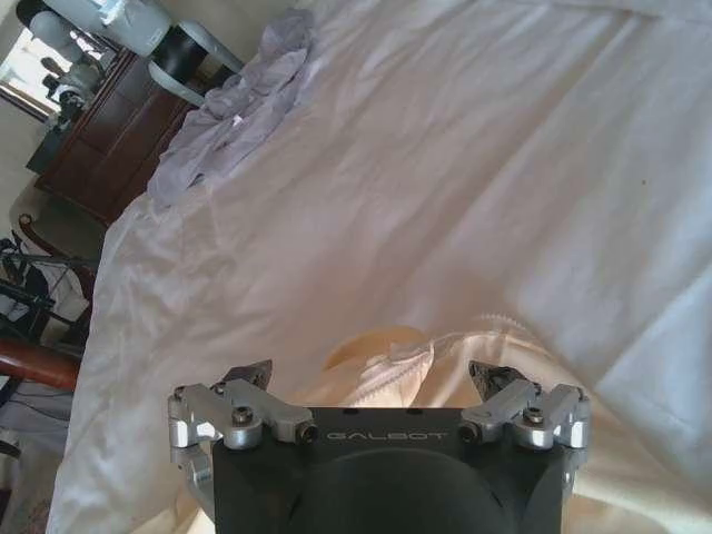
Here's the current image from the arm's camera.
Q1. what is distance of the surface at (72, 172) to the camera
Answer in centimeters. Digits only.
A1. 264.7

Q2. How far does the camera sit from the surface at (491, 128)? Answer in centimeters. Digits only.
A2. 42.2

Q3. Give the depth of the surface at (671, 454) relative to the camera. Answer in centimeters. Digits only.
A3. 21.9

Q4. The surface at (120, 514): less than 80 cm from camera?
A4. yes

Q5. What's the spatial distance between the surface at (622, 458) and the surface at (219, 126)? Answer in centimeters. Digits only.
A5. 103.7

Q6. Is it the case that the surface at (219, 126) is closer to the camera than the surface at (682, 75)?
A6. no

